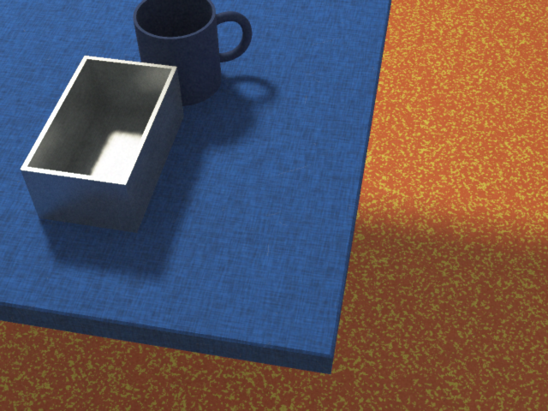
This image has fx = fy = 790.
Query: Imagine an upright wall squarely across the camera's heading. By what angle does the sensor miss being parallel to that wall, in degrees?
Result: 49°
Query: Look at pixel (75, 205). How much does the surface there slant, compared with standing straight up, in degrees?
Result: 0°
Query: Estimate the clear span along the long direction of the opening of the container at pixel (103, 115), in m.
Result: 0.147 meters
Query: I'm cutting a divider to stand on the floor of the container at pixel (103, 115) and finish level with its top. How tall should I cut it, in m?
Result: 0.060 meters
